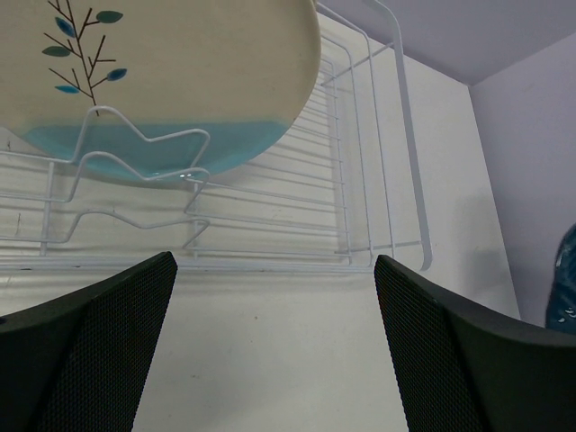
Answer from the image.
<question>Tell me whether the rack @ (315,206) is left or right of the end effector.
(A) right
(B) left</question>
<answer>(A)</answer>
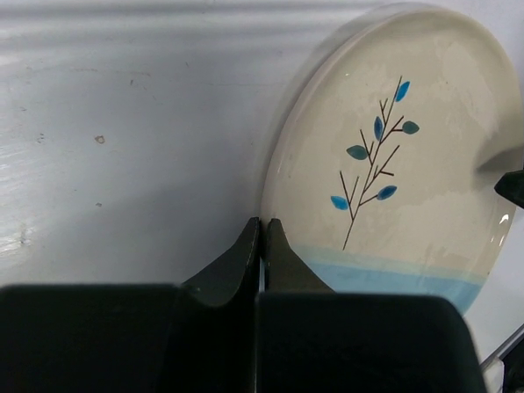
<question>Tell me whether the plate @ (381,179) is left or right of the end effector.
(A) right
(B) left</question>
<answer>(A)</answer>
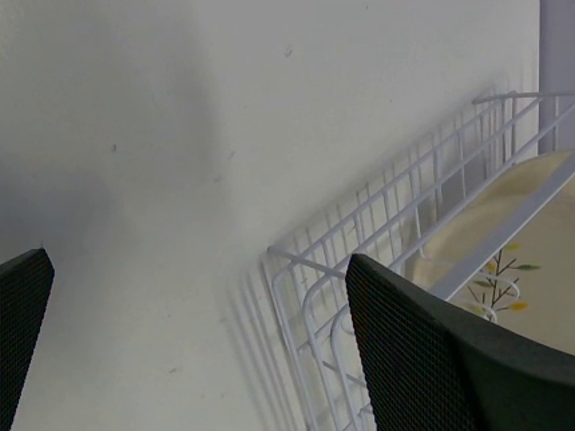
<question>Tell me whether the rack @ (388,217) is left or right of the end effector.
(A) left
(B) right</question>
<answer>(B)</answer>
